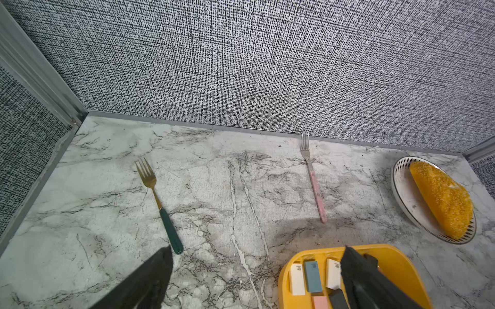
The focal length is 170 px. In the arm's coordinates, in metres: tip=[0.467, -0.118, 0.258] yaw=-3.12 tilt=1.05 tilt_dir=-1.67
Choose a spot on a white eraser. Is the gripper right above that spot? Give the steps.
White eraser: at (332, 264)
Spot straight below the gripper: (225, 268)
Error right in the picture ≈ 0.034 m
Error up in the picture ≈ -0.006 m (measured parallel to the ground, though from here the point appears above the landing spot)
Picture right, in the arm's axes = (cos(yaw), sin(yaw)) = (cos(-3.12), sin(-3.12)) = (-1.000, -0.022)
Picture up, in the arm's axes = (-sin(yaw), cos(yaw)) = (0.022, -1.000)
Move = error right * picture right + error up * picture up = 0.034 * (-1.000, -0.022) + (-0.006) * (0.022, -1.000) = (-0.034, 0.005) m
Target = tip + move = (0.467, -0.118) + (-0.034, 0.005) = (0.433, -0.113) m
Length of the move = sqrt((-0.034)^2 + 0.005^2) = 0.034 m
Lined up (within 0.02 m)? 0.034 >= 0.02, so no
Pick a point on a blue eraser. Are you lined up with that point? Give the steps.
Blue eraser: at (312, 272)
Spot straight below the gripper: (225, 268)
Error right in the picture ≈ 0.148 m
Error up in the picture ≈ -0.006 m
Picture right, in the arm's axes = (cos(yaw), sin(yaw)) = (cos(-3.12), sin(-3.12)) = (-1.000, -0.022)
Picture up, in the arm's axes = (-sin(yaw), cos(yaw)) = (0.022, -1.000)
Move = error right * picture right + error up * picture up = 0.148 * (-1.000, -0.022) + (-0.006) * (0.022, -1.000) = (-0.148, 0.003) m
Target = tip + move = (0.467, -0.118) + (-0.148, 0.003) = (0.319, -0.115) m
Length of the move = sqrt((-0.148)^2 + 0.003^2) = 0.148 m
Lined up (within 0.02 m)? 0.148 >= 0.02, so no
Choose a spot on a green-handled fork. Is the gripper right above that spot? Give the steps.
Green-handled fork: at (145, 171)
Spot straight below the gripper: (225, 268)
Error right in the picture ≈ -0.175 m
Error up in the picture ≈ 0.158 m
Picture right, in the arm's axes = (cos(yaw), sin(yaw)) = (cos(-3.12), sin(-3.12)) = (-1.000, -0.022)
Picture up, in the arm's axes = (-sin(yaw), cos(yaw)) = (0.022, -1.000)
Move = error right * picture right + error up * picture up = -0.175 * (-1.000, -0.022) + 0.158 * (0.022, -1.000) = (0.178, -0.154) m
Target = tip + move = (0.467, -0.118) + (0.178, -0.154) = (0.645, -0.272) m
Length of the move = sqrt(0.178^2 + (-0.154)^2) = 0.235 m
Lined up (within 0.02 m)? 0.235 >= 0.02, so no
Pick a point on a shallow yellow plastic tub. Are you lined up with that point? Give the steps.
Shallow yellow plastic tub: at (396, 266)
Spot straight below the gripper: (225, 268)
Error right in the picture ≈ 0.299 m
Error up in the picture ≈ 0.000 m
Picture right, in the arm's axes = (cos(yaw), sin(yaw)) = (cos(-3.12), sin(-3.12)) = (-1.000, -0.022)
Picture up, in the arm's axes = (-sin(yaw), cos(yaw)) = (0.022, -1.000)
Move = error right * picture right + error up * picture up = 0.299 * (-1.000, -0.022) + 0.000 * (0.022, -1.000) = (-0.299, -0.007) m
Target = tip + move = (0.467, -0.118) + (-0.299, -0.007) = (0.168, -0.125) m
Length of the move = sqrt((-0.299)^2 + (-0.007)^2) = 0.299 m
Lined up (within 0.02 m)? 0.299 >= 0.02, so no
